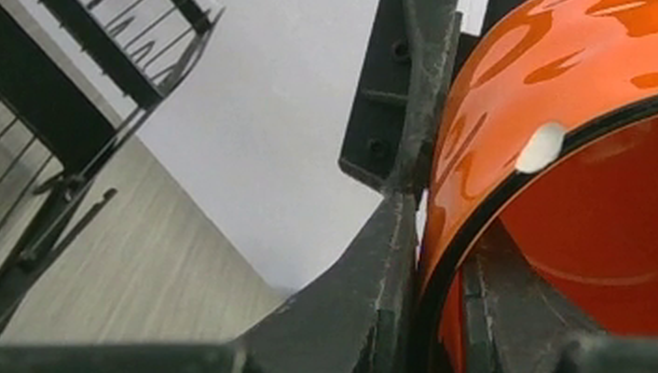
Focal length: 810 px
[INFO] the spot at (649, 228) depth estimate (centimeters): 18
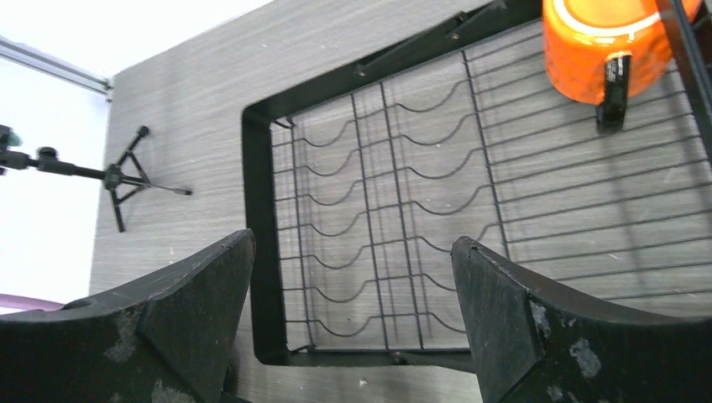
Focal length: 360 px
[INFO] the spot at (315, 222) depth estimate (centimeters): 41
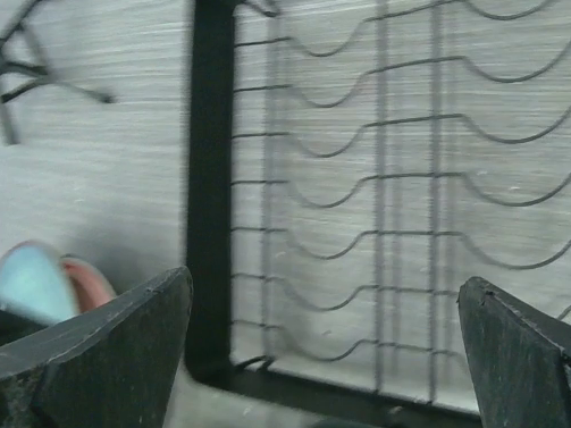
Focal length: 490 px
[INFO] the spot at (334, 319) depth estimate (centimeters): 35
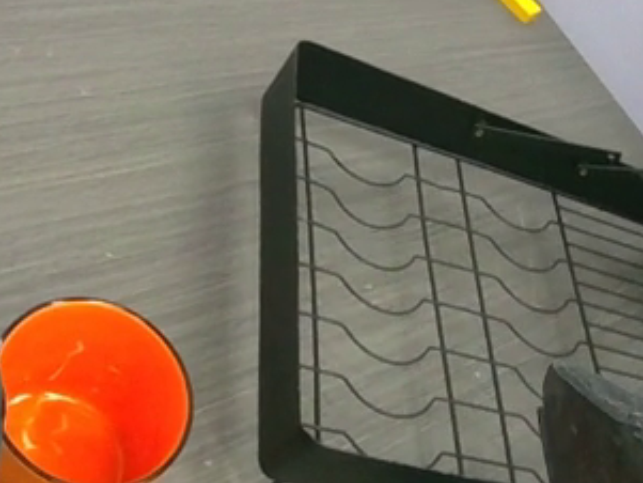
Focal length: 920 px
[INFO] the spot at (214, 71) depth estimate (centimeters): 66
